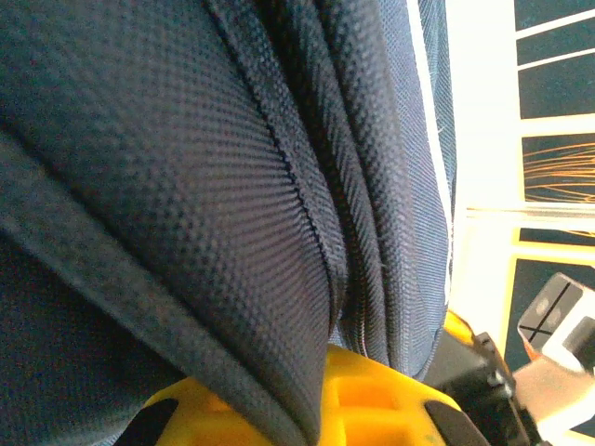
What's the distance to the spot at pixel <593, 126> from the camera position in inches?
23 in.
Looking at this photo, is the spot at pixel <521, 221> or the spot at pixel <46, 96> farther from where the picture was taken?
The spot at pixel <521, 221>.
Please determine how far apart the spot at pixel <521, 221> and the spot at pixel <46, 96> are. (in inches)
37 in.
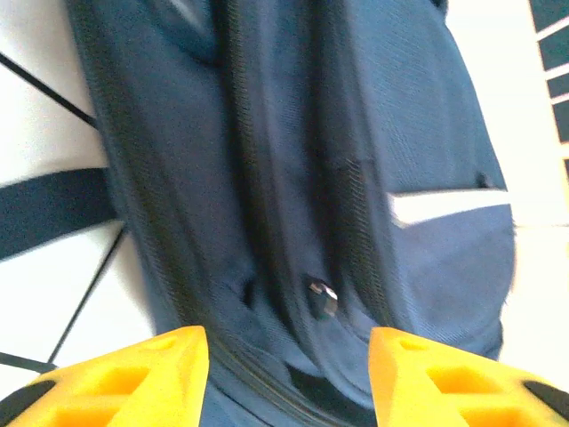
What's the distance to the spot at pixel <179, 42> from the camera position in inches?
4 in.
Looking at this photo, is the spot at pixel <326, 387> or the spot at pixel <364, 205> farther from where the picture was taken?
The spot at pixel <326, 387>.
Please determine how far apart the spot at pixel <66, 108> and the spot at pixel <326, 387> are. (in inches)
6 in.
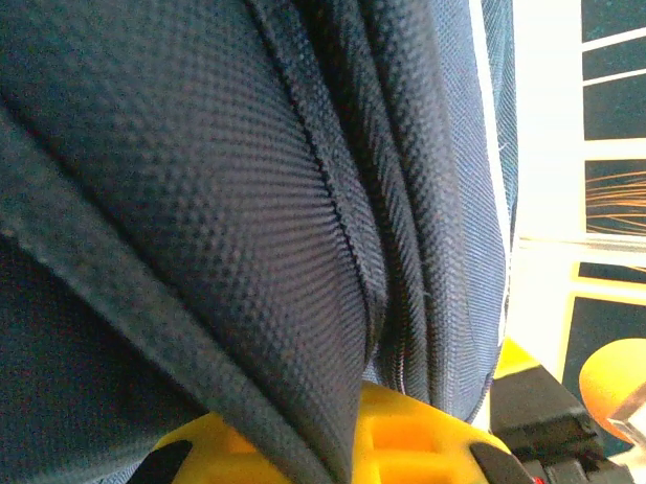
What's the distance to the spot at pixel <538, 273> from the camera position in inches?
33 in.
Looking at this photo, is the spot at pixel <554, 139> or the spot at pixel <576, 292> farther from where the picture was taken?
The spot at pixel <576, 292>.
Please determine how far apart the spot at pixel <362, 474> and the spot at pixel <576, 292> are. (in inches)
35 in.
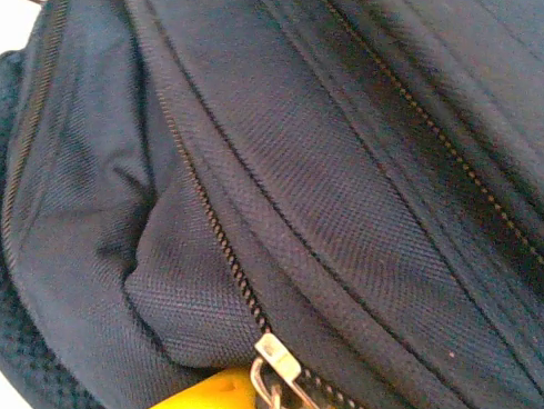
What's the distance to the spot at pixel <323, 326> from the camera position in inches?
3 in.
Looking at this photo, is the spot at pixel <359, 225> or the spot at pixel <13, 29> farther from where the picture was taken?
The spot at pixel <13, 29>.
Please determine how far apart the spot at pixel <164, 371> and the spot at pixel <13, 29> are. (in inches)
9 in.
